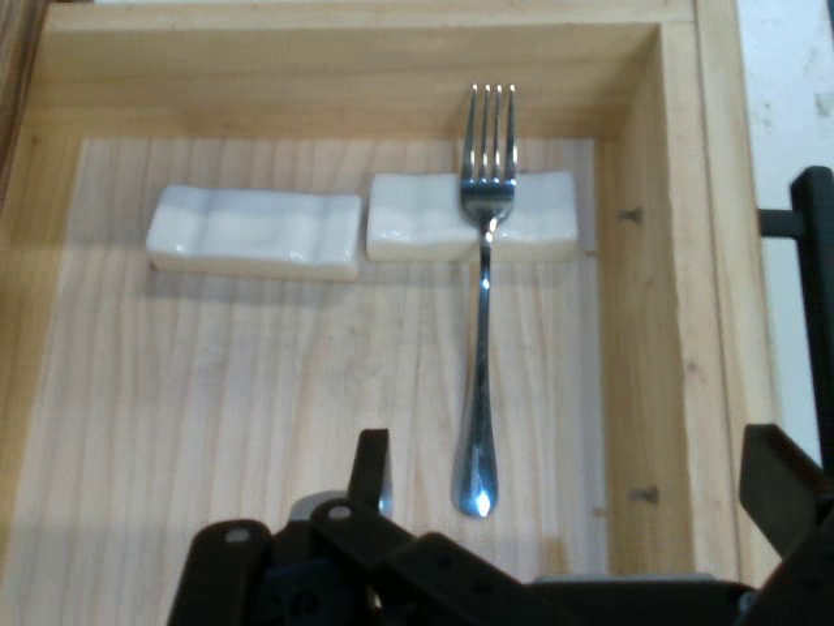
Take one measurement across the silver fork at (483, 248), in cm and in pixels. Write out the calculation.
Actual span: about 19.8 cm
Endpoints: (468, 515), (492, 98)
Span in pixels = sqrt((492 - 468)^2 + (515 - 98)^2) = 418 px
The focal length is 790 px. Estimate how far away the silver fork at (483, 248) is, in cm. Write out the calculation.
Depth = focal length * actual span / span in pixels = 790 * 19.8 / 418 = 37.4 cm
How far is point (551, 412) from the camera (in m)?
0.37
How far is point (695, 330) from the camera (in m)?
0.29
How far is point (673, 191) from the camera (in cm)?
31.1
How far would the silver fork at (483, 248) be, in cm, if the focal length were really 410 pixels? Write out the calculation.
Depth = focal length * actual span / span in pixels = 410 * 19.8 / 418 = 19.4 cm
